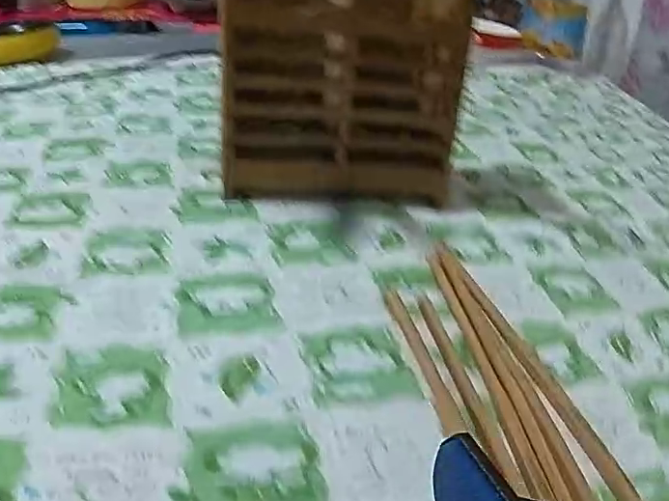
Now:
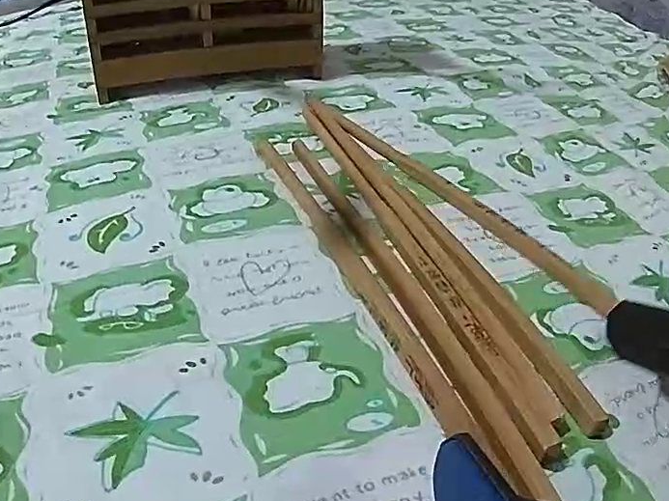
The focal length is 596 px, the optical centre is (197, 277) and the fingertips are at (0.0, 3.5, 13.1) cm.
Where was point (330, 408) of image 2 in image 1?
out of view
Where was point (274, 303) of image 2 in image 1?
[396, 488]
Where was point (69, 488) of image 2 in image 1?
out of view
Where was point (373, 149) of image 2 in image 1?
[491, 319]
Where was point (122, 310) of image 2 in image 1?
[256, 474]
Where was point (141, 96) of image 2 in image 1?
[266, 201]
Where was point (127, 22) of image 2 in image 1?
[265, 125]
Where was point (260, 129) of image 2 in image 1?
[386, 271]
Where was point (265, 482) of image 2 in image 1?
out of view
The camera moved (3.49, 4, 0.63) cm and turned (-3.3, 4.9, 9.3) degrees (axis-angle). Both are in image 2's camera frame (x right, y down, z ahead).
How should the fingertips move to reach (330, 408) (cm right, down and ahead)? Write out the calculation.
Match in image 1: out of view, so can't triangulate
Estimated depth ≈ 14.3 cm
Right of the camera ≈ 3.3 cm
Down from the camera ≈ 3.3 cm
Offset = (right, down, depth) - fingertips = (3.3, 3.3, 14.3) - (0.0, 3.5, 13.1) = (3.3, -0.2, 1.2) cm
Between the fingers? maybe
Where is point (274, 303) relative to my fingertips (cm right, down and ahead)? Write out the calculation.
Match in image 1: (396, 488)
Lens distortion: too large to triangulate
Estimated depth ≈ 17.8 cm
Right of the camera = (x - centre x) × depth / focal length = (274 - 197) × 17.8 / 596 = 2.3 cm
Down from the camera = (y - centre y) × depth / focal length = (303 - 277) × 17.8 / 596 = 0.8 cm
Offset = (right, down, depth) - fingertips = (2.3, 0.8, 17.8) - (0.0, 3.5, 13.1) = (2.3, -2.7, 4.7) cm
Between the fingers? no
